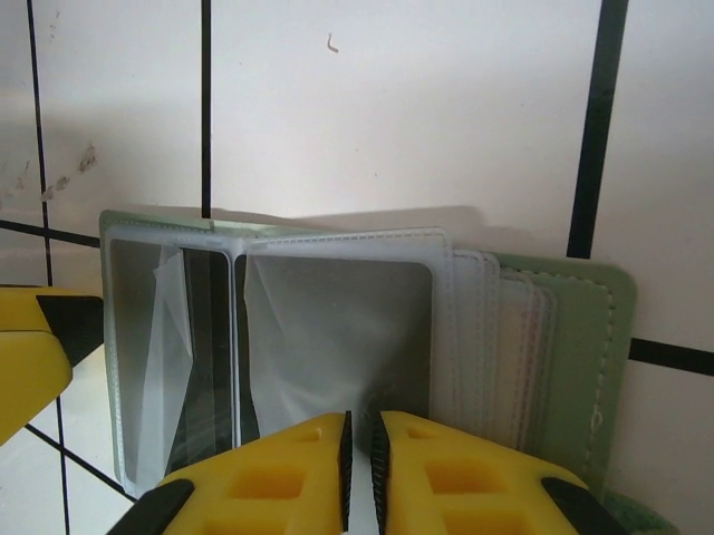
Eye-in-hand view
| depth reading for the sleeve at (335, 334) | 4.1 inches |
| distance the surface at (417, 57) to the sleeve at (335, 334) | 2.5 inches |
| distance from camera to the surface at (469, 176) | 3.5 inches |
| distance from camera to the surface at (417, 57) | 3.6 inches |
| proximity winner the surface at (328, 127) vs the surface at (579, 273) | The surface at (579, 273) |
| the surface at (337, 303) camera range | 4.0 inches |
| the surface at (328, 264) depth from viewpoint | 4.0 inches |
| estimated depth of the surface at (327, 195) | 4.2 inches |
